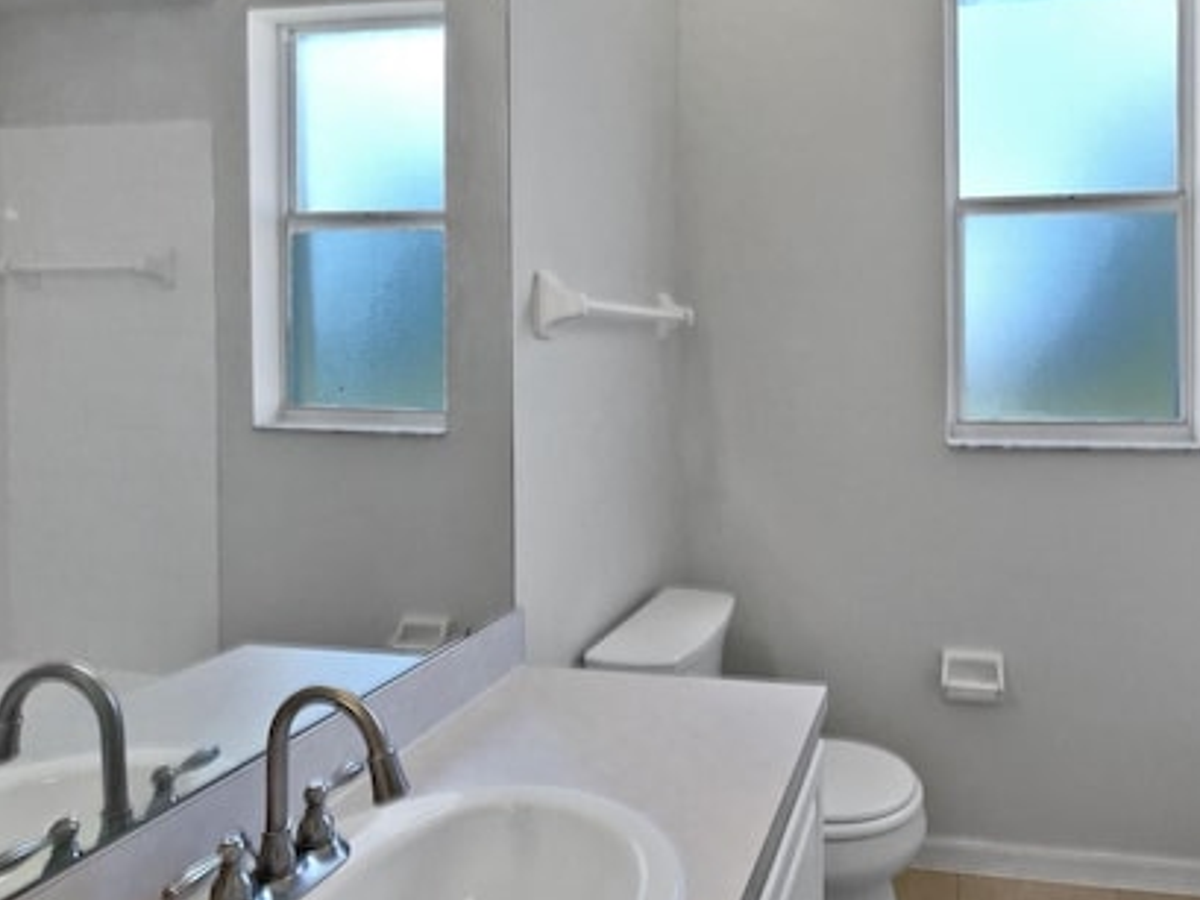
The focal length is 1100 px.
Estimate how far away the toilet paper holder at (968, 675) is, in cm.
278.9
